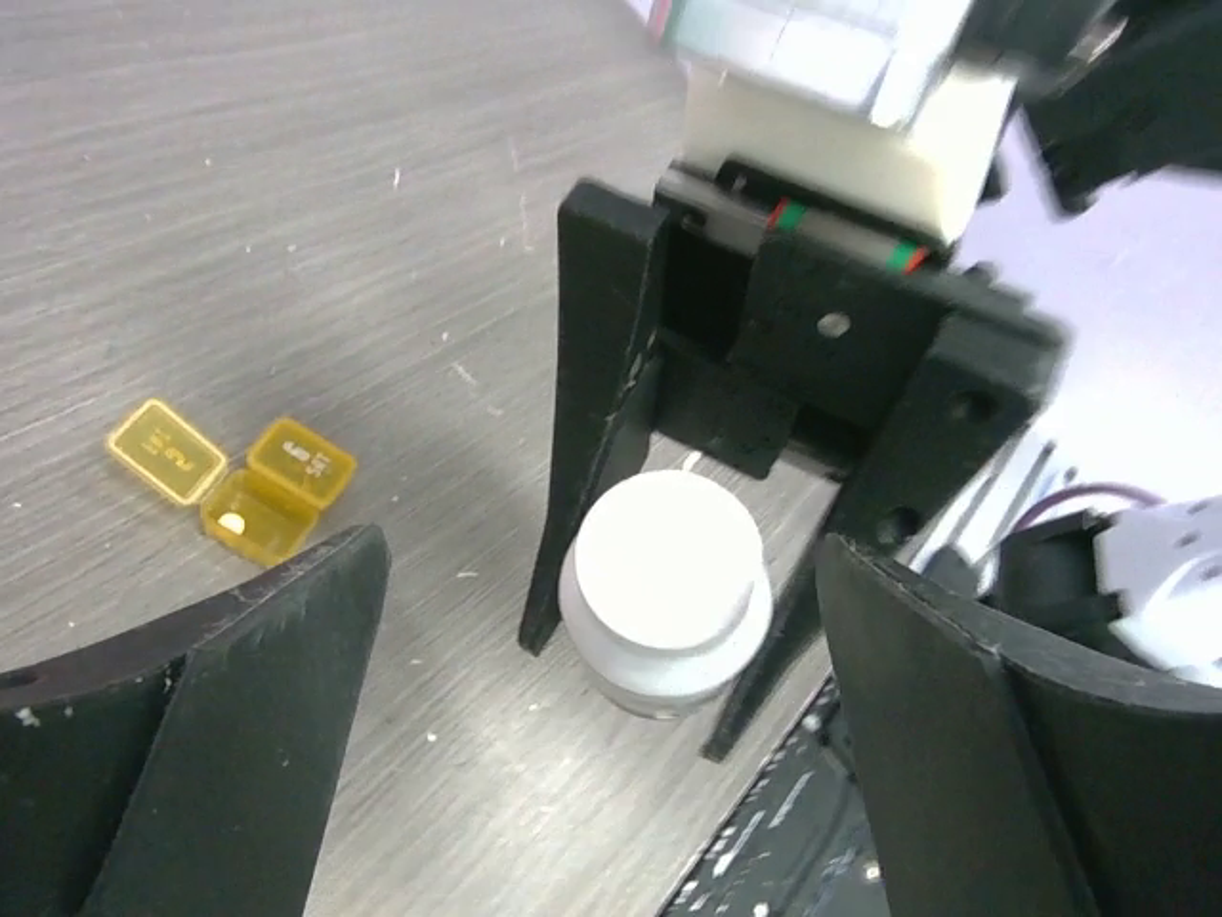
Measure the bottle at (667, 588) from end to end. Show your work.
Physical size: about 5.2 cm
Edge pixels: (612, 487), (723, 690)
Apparent size = sqrt((723 - 612)^2 + (690 - 487)^2) = 231 px
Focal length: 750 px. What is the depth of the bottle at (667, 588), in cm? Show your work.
Depth = focal length * physical size / apparent size = 750 * 5.2 / 231 = 16.9 cm
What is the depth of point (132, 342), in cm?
33.7
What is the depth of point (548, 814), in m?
0.333
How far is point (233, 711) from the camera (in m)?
0.089
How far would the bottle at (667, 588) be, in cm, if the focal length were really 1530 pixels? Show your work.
Depth = focal length * physical size / apparent size = 1530 * 5.2 / 231 = 34.4 cm
